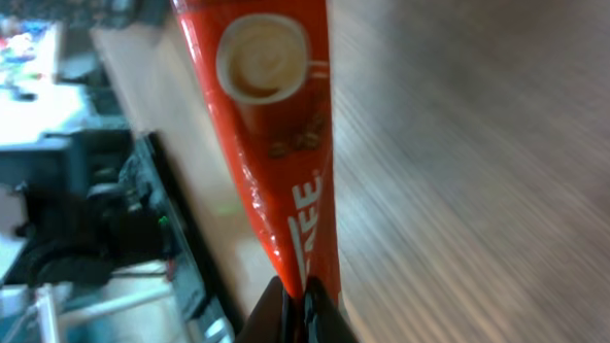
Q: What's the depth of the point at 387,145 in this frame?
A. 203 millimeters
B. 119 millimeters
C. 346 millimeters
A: A.
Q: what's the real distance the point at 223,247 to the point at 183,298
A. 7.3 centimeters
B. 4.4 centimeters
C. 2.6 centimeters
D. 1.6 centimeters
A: A.
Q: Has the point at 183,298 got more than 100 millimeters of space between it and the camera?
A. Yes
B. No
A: A.
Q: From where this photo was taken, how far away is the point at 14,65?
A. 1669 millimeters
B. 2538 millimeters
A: A.
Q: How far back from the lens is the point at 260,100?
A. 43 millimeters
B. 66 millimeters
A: B.
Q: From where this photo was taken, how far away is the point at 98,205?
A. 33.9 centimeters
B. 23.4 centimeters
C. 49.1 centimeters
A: A.
